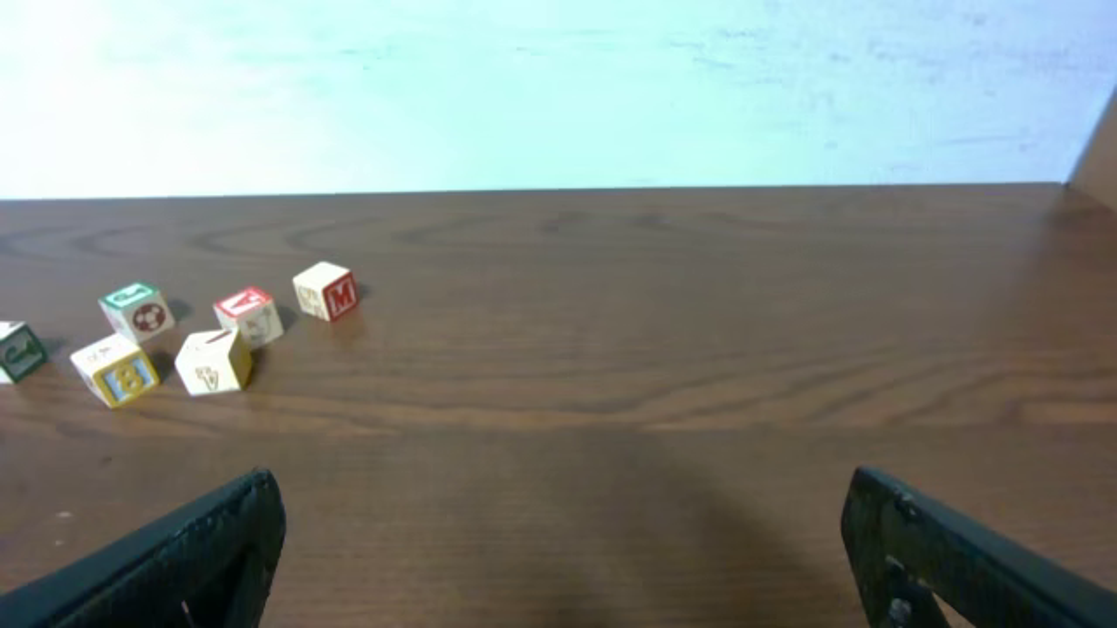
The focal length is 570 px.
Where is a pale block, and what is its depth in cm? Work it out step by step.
Location: (215, 354)
Opposite edges: (209, 333), (217, 391)
Span in the image = √((217 − 209)² + (391 − 333)²) = 59 px
Physical span ≈ 3.7 cm
Distance from the camera = focal length × physical span ÷ span in the image = 570 × 3.7 ÷ 59 = 35.7 cm
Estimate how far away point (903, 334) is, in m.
0.390
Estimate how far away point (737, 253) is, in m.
0.485
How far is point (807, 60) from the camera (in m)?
0.523
